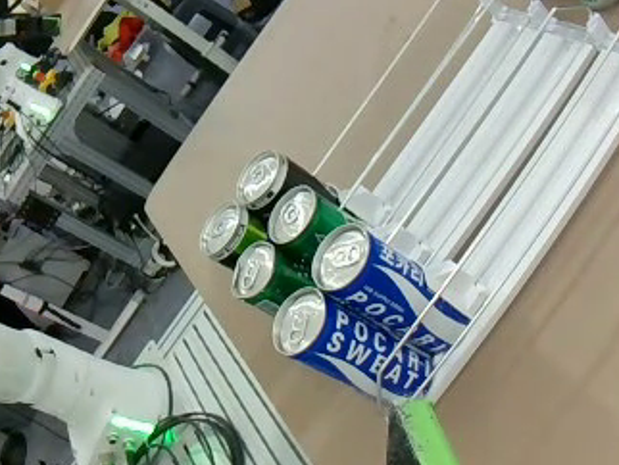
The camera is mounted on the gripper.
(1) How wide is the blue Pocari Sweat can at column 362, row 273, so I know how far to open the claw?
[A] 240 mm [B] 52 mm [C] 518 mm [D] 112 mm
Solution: B
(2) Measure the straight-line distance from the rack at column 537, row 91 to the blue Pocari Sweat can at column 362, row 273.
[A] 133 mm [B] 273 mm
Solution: B
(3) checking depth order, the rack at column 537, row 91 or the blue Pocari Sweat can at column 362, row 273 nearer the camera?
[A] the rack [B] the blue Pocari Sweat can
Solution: B
